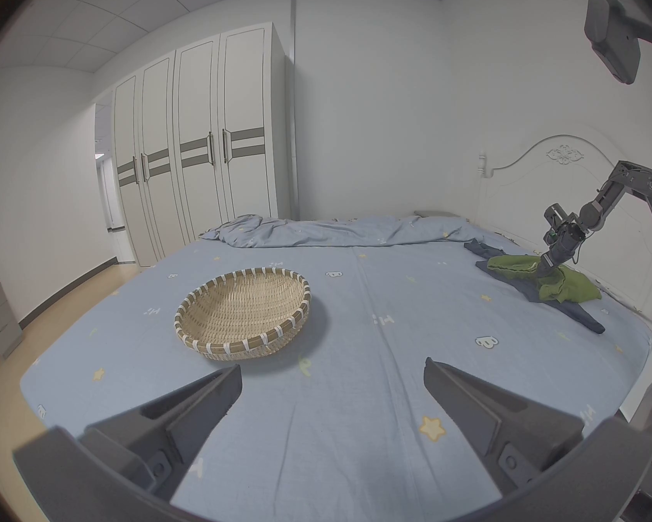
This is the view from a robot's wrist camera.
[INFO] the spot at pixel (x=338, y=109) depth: 154.4 cm
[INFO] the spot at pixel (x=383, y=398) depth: 24.8 cm
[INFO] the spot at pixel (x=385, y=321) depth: 41.1 cm
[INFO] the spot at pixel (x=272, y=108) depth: 115.4 cm
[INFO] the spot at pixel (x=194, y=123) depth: 113.2 cm
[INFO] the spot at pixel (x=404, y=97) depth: 146.9 cm
